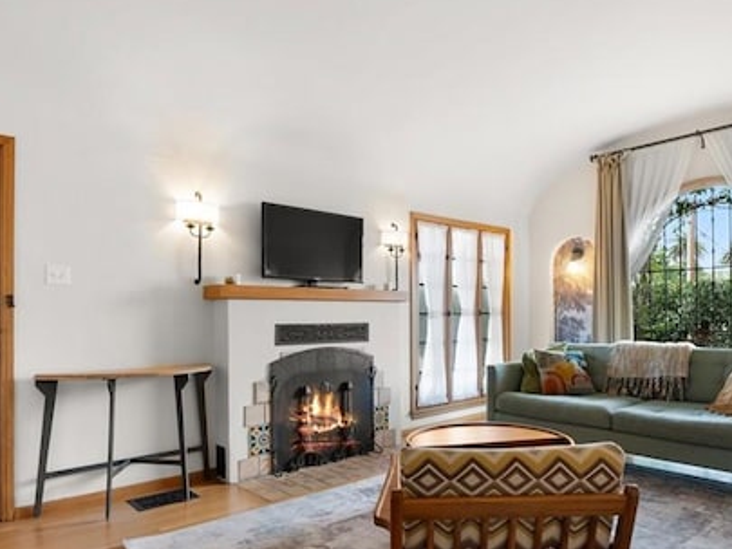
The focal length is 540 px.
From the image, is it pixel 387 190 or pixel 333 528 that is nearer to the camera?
pixel 333 528

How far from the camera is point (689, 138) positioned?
4917mm

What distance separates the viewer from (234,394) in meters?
3.58

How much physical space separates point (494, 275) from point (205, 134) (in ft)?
11.0

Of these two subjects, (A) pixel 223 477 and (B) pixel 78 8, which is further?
(A) pixel 223 477

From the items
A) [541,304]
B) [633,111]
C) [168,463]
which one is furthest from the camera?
[541,304]

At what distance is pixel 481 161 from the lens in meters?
5.19

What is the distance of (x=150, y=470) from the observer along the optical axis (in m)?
3.42

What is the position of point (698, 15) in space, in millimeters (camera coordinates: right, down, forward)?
(2010, -1553, 3247)

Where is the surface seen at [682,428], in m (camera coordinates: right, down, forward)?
(1.92, 0.94, 3.09)

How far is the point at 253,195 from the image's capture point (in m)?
4.01

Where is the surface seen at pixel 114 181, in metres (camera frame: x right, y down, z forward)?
(-1.48, -0.54, 3.40)

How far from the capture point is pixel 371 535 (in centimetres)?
257

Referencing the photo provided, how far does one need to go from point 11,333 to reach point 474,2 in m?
3.09

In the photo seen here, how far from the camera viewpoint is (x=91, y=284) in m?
3.27

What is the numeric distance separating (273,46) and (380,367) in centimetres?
245

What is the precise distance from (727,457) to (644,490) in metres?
0.52

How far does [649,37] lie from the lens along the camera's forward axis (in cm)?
351

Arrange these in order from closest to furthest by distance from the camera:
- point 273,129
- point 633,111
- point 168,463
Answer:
point 168,463, point 273,129, point 633,111

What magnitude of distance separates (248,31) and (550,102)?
249 cm

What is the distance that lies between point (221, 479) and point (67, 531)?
3.20 feet

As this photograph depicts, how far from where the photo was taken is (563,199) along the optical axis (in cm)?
584

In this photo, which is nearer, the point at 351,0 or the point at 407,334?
the point at 351,0
